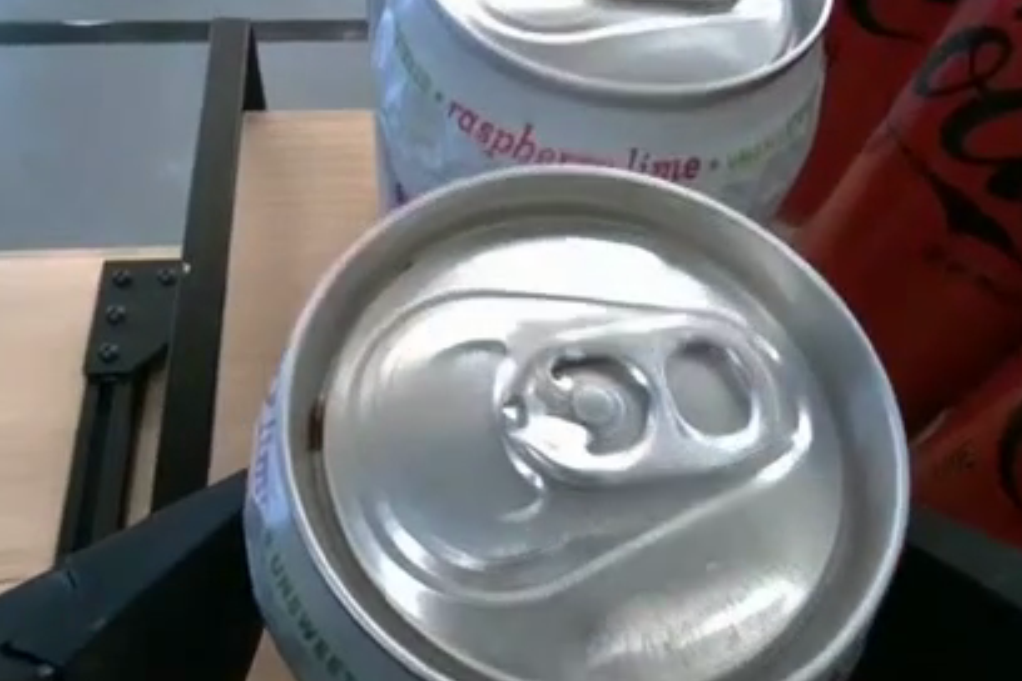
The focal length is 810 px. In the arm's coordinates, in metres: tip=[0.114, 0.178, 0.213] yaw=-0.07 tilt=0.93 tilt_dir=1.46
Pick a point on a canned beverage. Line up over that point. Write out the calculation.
Canned beverage: at (574, 519)
Spot straight below the gripper: (546, 506)
Gap right in the picture ~ -0.003 m
Gap up in the picture ~ -0.015 m
Picture right, in the arm's axes = (cos(yaw), sin(yaw)) = (cos(-0.07), sin(-0.07)) = (0.998, -0.070)
Picture up, in the arm's axes = (-sin(yaw), cos(yaw)) = (0.070, 0.998)
Move = gap right * picture right + gap up * picture up = -0.003 * (0.998, -0.070) + (-0.015) * (0.070, 0.998) = (-0.004, -0.015) m
Goal = tip + move = (0.114, 0.178) + (-0.004, -0.015) = (0.110, 0.163) m
Length of the move = sqrt((-0.004)**2 + (-0.015)**2) = 0.016 m
Lined up before the move (within 0.02 m)? 0.016 < 0.02, so yes
